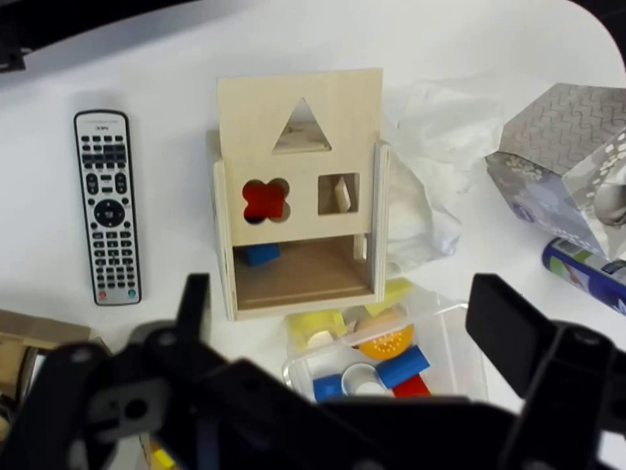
Q1. What's the grasp width for the remote @ (x=101, y=125) (millimeters)? Leave out the unit.
A1. 49

Q2. What's the depth of the blue block @ (x=396, y=369) in this frame (millimeters)? Leave out the unit.
A2. 599

Q3. From end to end, how long is the remote @ (x=101, y=125) (millimeters)? Leave out the unit.
A3. 205

Q4. Where along the depth axis is the remote @ (x=101, y=125), counting from the camera (millimeters)? Leave out the unit.
A4. 454

